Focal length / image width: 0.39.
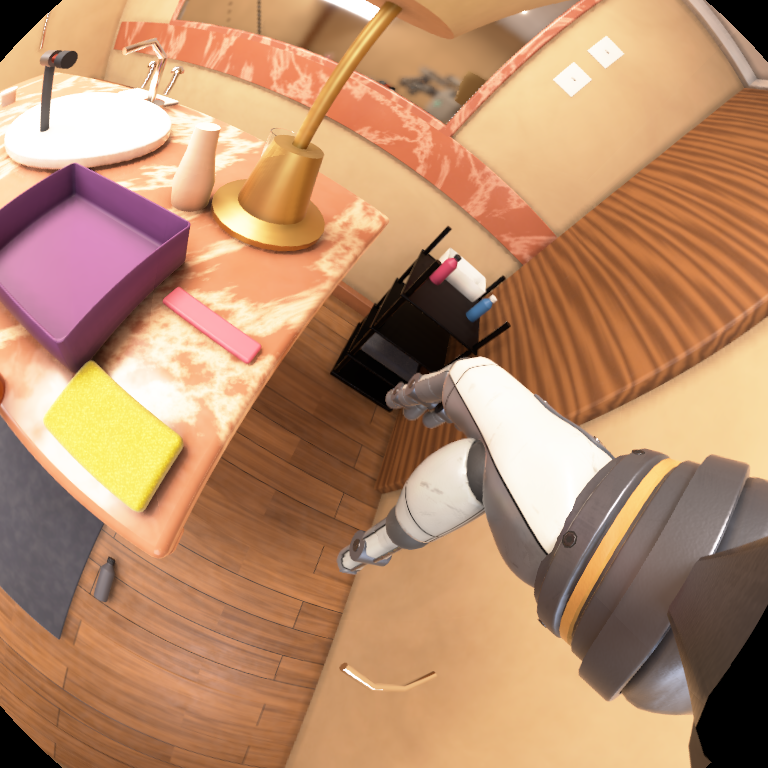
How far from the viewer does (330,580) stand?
97.1cm

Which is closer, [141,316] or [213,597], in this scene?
[141,316]

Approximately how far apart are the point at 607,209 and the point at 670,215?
0.353m

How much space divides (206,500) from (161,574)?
1.068 ft

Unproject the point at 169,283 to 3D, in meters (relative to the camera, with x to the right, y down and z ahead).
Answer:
(-0.252, -0.118, 0.279)

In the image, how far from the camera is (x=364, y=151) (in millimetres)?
1048

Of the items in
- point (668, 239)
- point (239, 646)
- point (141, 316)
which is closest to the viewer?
point (141, 316)

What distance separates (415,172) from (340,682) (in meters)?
1.981

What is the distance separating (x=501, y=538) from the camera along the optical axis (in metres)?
0.074

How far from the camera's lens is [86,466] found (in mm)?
151

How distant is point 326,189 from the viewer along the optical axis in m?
0.554

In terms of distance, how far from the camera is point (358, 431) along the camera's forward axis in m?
1.354

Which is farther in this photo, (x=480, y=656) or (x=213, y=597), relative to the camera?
(x=213, y=597)

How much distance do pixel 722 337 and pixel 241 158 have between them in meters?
1.043

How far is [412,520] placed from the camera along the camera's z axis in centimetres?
10.5

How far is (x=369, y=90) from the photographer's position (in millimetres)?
810

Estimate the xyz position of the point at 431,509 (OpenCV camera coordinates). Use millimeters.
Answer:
(17, 44, 98)

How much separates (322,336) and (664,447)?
1.425 meters

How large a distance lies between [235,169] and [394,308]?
0.703 meters

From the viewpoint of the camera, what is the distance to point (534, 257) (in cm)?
116.0

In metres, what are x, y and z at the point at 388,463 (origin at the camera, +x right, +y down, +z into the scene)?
(0.020, 0.345, 1.281)

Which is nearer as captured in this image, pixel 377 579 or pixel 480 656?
pixel 480 656

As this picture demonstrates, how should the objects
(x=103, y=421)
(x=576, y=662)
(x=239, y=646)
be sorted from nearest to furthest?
(x=103, y=421) < (x=576, y=662) < (x=239, y=646)
